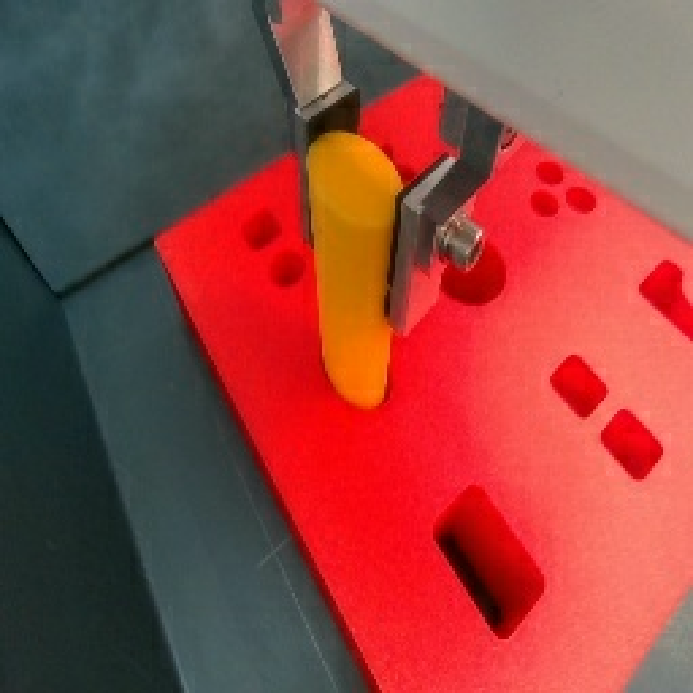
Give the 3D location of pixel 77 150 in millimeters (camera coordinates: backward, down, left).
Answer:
(-255, -91, 159)

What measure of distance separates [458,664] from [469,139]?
119 mm

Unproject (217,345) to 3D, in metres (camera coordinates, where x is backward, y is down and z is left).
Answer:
(-0.188, -0.001, 0.053)

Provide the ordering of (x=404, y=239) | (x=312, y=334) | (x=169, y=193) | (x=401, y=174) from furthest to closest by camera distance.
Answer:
(x=169, y=193)
(x=401, y=174)
(x=312, y=334)
(x=404, y=239)

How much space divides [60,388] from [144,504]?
6.3cm

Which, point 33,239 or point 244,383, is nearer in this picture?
point 244,383

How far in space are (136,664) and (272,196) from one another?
0.17 metres

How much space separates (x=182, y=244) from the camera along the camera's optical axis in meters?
0.21

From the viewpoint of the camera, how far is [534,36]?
0.06 meters

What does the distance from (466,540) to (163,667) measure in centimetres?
13.4

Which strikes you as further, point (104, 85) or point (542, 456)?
point (104, 85)

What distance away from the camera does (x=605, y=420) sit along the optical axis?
16.9 centimetres

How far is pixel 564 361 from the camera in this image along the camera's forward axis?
0.18 metres

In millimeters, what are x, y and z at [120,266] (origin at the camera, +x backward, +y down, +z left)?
(-276, -41, 143)

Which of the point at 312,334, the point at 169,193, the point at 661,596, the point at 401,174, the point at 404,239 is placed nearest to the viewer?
the point at 404,239

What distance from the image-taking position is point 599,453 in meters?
0.16

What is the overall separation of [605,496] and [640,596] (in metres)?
0.03

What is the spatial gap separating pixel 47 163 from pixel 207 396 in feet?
0.47

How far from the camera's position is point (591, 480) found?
159 millimetres

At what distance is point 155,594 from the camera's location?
0.19 m

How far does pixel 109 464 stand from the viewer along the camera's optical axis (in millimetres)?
217

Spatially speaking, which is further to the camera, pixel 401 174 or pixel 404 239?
pixel 401 174

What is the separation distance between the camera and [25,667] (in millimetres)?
124
